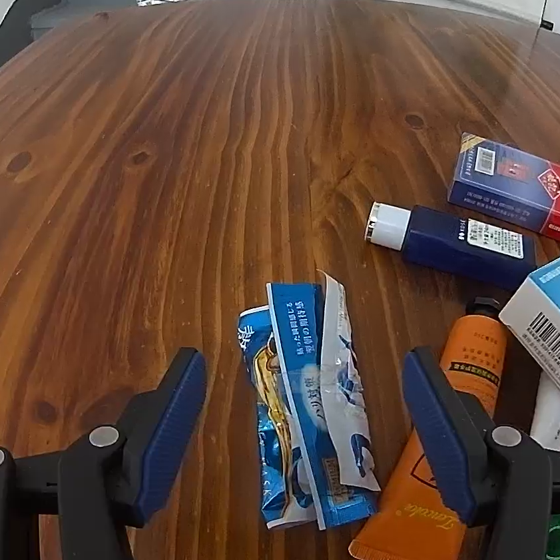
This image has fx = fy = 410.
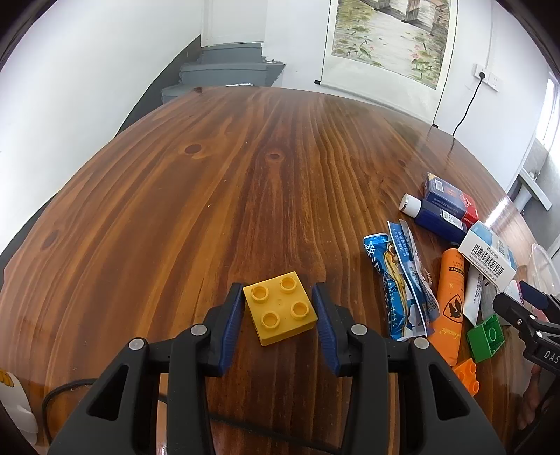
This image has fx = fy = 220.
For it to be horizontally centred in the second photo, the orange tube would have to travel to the left.
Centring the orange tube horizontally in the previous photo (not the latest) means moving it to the left.
